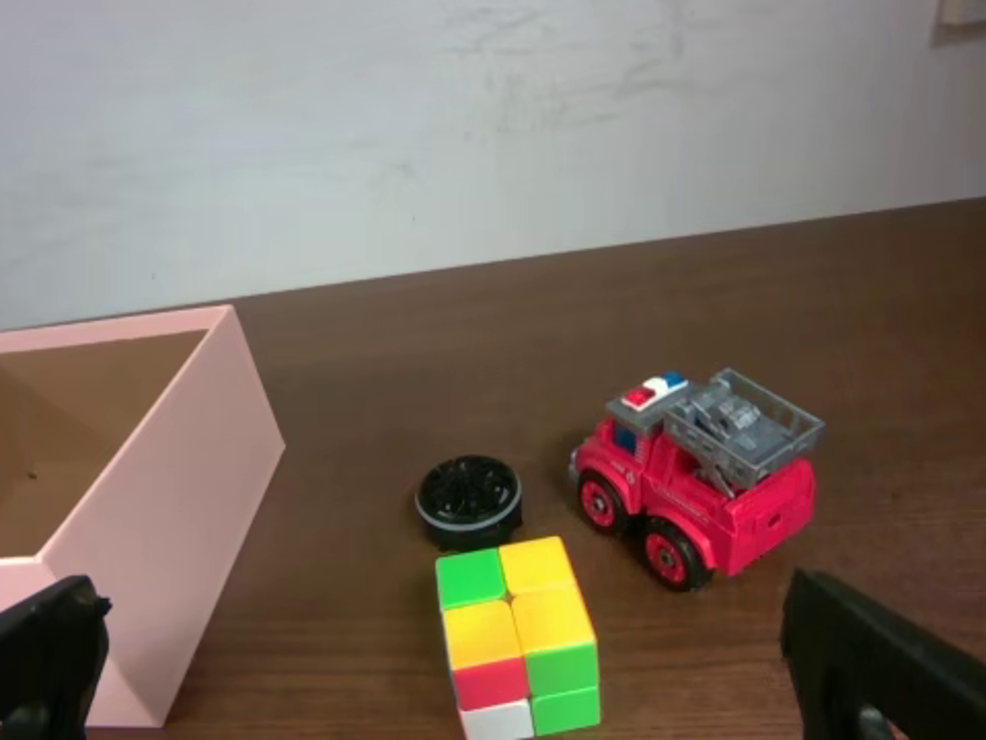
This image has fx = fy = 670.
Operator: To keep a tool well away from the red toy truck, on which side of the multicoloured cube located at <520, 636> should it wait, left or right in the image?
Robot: left
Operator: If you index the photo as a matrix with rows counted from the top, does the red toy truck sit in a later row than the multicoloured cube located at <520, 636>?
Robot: no
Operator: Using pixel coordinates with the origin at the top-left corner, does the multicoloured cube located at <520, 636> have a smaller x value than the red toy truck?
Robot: yes
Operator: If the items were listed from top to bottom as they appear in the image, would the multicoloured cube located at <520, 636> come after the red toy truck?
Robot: yes
